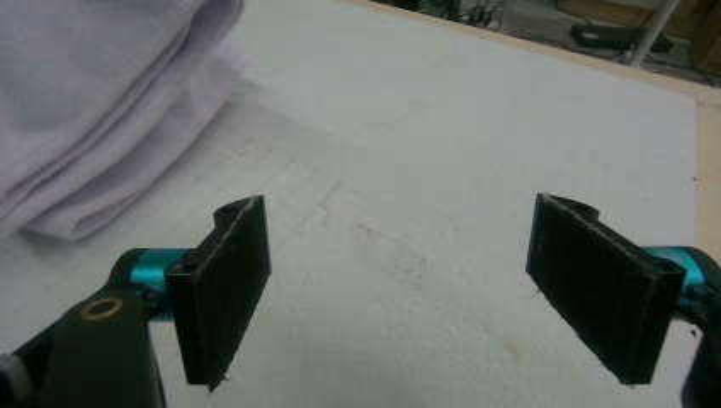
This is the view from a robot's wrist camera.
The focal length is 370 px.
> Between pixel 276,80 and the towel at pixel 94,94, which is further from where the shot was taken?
pixel 276,80
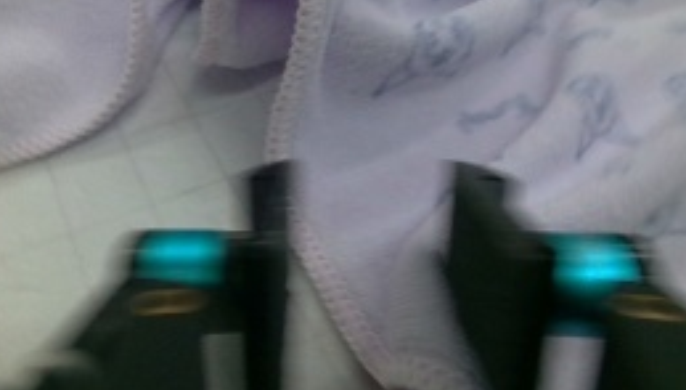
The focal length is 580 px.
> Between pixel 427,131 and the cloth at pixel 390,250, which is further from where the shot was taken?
pixel 427,131
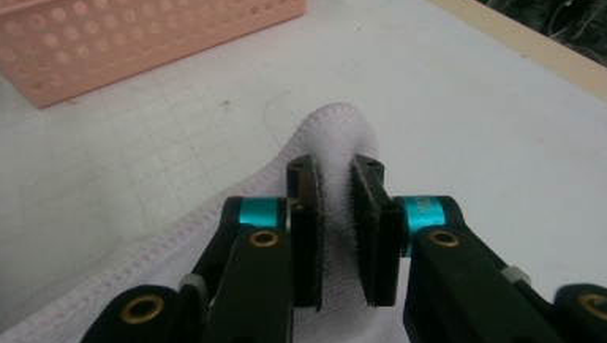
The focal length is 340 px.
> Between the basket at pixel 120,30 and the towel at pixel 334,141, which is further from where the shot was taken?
basket
